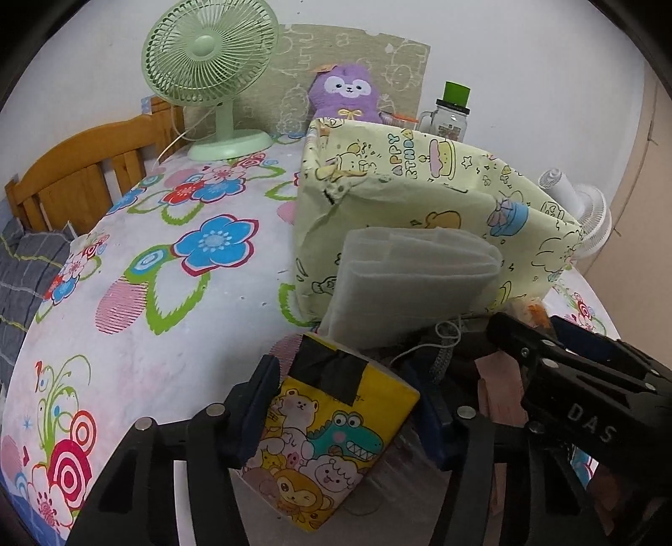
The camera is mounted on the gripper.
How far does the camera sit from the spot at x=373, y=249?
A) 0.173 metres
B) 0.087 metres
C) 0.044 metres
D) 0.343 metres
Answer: B) 0.087 metres
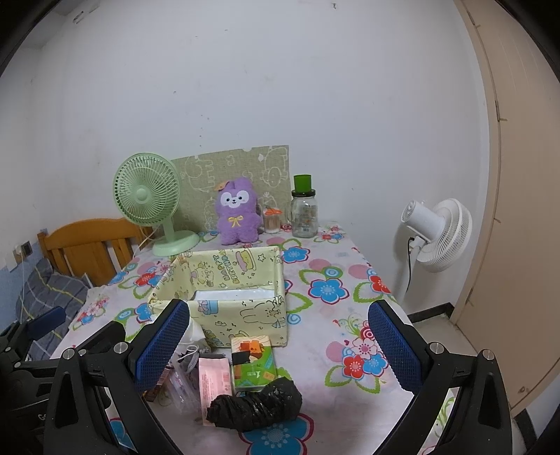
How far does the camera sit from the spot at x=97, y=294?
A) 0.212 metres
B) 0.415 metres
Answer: B) 0.415 metres
